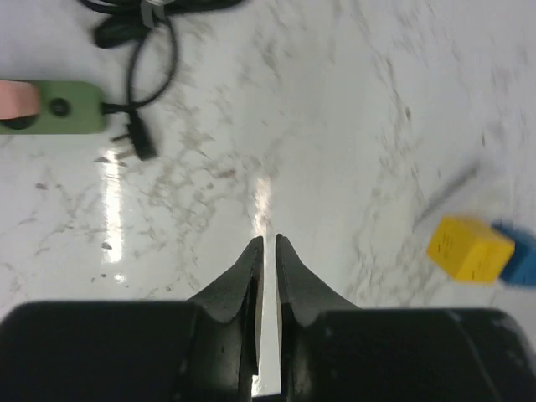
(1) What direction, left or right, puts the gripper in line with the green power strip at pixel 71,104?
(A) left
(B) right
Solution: A
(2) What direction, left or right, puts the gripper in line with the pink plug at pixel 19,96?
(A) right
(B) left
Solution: B
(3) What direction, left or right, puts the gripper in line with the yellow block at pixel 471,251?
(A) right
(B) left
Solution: A
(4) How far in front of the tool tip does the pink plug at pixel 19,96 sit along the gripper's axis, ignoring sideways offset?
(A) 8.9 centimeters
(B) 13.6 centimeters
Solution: B
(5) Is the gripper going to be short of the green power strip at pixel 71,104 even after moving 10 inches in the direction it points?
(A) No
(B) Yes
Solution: A
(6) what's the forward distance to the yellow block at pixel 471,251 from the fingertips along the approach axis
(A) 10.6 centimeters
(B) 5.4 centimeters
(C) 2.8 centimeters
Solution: A
